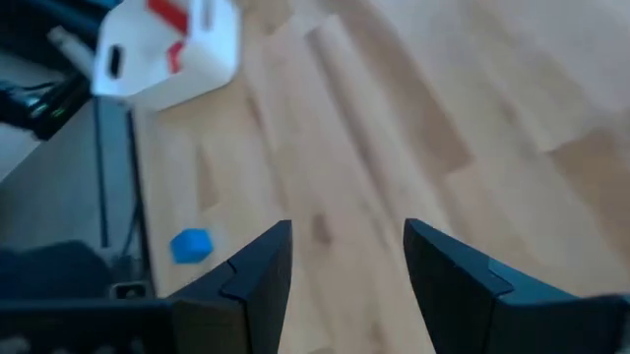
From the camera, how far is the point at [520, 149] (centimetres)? 24.8 cm
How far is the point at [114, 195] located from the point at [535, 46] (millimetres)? 582 mm
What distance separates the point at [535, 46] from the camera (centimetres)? 25.8 cm
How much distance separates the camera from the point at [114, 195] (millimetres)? 508 mm
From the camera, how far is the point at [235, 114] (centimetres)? 41.0 cm
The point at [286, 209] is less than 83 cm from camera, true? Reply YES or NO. YES
